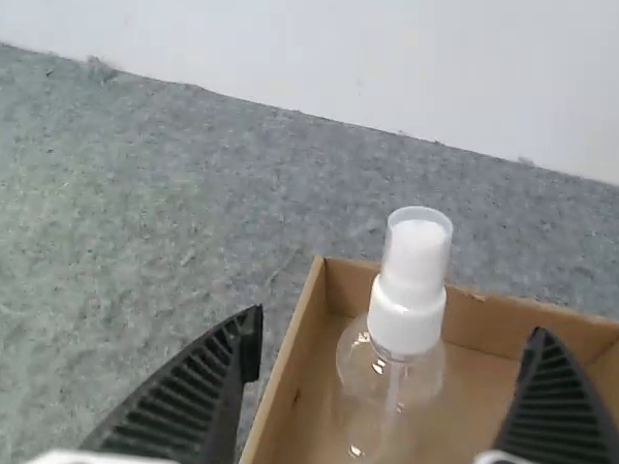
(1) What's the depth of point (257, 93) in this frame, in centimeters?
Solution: 44.7 centimeters.
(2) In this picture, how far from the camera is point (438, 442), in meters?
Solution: That's 0.254 meters.
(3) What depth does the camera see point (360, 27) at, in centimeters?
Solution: Looks like 36.3 centimeters.
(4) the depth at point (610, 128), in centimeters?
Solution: Approximately 35.2 centimeters.
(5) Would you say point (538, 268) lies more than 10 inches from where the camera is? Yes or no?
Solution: yes
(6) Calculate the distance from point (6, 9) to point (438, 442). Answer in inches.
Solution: I'd say 22.6 inches.
